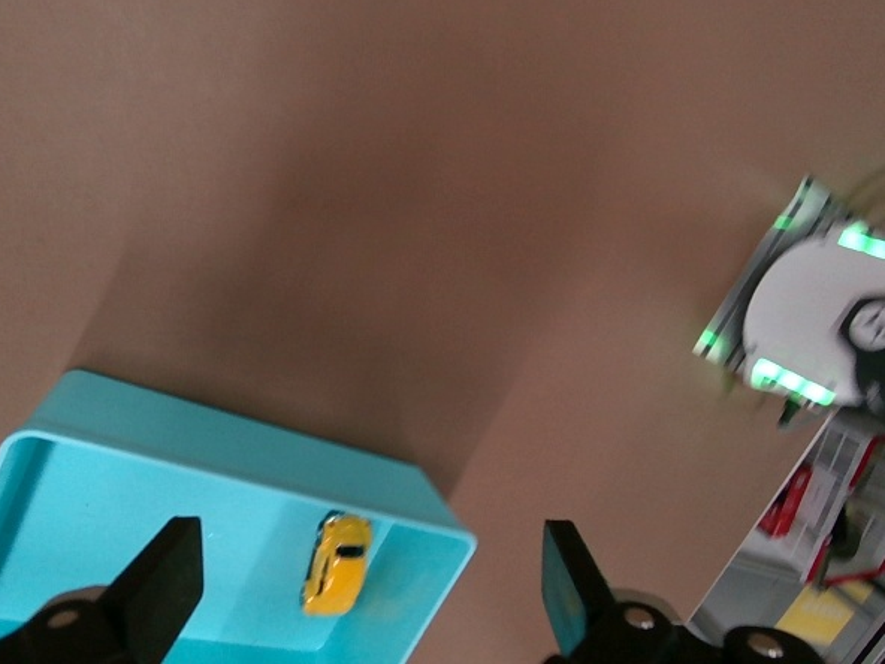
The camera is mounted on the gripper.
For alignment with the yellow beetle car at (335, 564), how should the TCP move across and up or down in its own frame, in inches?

left: 2.1 inches / down: 7.0 inches

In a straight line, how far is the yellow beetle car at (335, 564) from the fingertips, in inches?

roughly 14.2 inches

